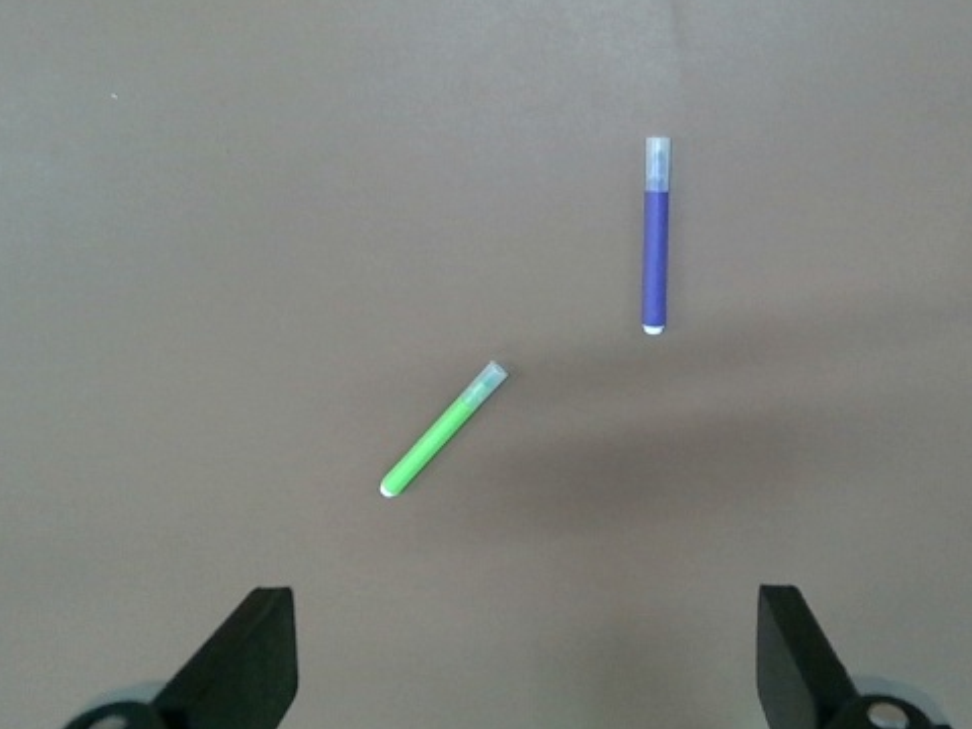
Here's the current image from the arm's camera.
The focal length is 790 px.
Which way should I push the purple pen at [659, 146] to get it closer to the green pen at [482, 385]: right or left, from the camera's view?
Left.

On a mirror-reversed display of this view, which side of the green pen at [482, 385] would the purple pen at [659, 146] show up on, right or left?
Left.

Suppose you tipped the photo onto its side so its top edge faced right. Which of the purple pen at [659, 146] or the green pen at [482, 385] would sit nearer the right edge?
The purple pen.

